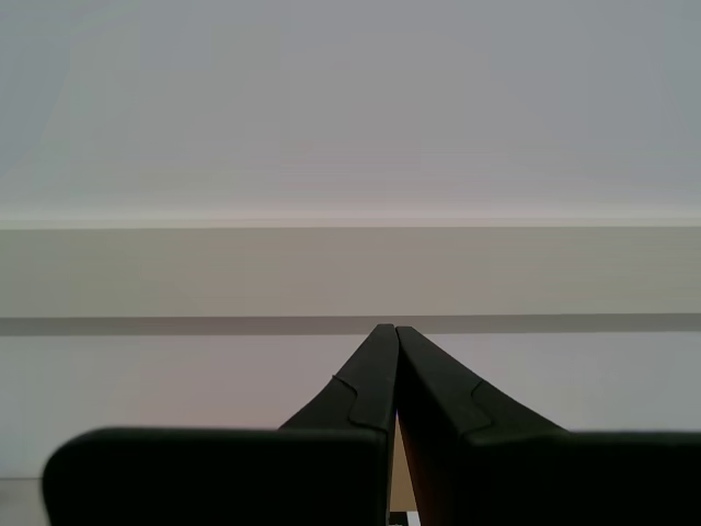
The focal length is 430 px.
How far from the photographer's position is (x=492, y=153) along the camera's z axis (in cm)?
43.7

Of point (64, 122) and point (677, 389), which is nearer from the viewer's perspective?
point (64, 122)

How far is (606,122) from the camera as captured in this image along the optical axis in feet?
1.396

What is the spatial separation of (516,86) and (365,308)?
0.914ft

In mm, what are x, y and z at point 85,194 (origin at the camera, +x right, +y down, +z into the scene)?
(-292, -76, 452)

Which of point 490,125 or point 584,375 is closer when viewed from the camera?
point 490,125

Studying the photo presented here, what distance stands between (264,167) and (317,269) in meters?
0.122

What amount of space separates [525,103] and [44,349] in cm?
63.0

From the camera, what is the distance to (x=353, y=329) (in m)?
0.513

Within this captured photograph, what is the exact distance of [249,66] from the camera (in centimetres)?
40.8

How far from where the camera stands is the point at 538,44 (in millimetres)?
401

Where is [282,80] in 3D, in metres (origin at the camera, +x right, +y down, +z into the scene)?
(-0.074, -0.181, 0.413)

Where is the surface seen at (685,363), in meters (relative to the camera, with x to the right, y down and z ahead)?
(0.408, 0.122, 0.523)

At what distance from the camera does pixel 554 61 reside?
1.334 ft

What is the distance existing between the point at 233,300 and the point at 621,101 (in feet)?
1.502

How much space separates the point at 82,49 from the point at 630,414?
0.755 metres

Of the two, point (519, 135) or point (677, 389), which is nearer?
point (519, 135)

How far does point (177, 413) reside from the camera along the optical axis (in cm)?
55.8

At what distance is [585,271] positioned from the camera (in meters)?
0.466

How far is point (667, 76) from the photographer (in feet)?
1.350

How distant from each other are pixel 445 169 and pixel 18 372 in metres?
0.587
